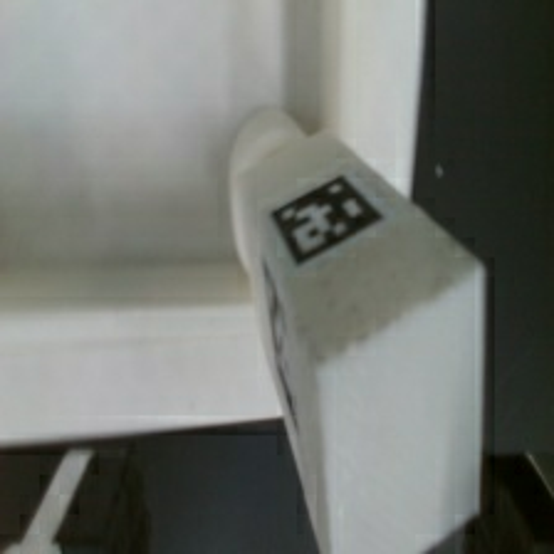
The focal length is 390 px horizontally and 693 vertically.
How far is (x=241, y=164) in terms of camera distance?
13.9cm

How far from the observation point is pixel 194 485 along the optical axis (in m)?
0.179

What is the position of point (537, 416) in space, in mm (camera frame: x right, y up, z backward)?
(136, -43, -207)

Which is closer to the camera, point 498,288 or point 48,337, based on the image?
point 48,337

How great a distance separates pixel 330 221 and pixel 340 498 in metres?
0.036

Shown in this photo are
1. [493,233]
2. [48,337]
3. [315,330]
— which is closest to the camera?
[315,330]

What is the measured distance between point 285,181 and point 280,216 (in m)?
0.012

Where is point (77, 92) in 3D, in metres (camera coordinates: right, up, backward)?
(-0.069, 0.034, -0.133)

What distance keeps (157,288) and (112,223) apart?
2.5 cm

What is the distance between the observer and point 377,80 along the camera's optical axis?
0.408 ft

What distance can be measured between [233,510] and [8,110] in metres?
0.129

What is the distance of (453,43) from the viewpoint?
0.157 m

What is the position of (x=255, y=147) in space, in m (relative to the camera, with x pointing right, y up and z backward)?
(-0.009, 0.024, -0.135)

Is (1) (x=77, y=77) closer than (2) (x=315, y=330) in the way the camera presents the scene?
No

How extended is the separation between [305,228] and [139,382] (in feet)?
0.231

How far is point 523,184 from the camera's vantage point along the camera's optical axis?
17.6 cm

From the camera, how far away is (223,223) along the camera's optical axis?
0.150 m

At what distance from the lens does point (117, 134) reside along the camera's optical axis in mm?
137

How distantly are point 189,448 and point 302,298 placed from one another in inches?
4.48

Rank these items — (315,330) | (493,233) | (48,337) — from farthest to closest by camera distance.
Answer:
(493,233)
(48,337)
(315,330)

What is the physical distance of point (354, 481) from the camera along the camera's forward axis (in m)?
0.074

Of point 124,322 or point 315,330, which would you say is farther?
point 124,322

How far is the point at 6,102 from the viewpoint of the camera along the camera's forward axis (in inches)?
5.09
